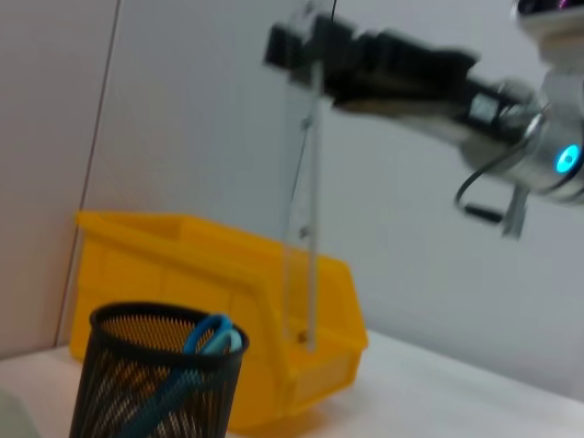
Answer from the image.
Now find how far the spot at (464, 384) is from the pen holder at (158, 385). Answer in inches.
~18.9 inches

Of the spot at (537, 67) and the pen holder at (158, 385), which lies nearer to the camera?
The pen holder at (158, 385) is closer to the camera.

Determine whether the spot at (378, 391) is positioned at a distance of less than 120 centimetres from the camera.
yes

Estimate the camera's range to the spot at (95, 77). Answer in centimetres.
About 54.5 centimetres.

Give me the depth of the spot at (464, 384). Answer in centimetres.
About 71.7 centimetres from the camera.

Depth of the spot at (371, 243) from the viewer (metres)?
0.882 metres from the camera.

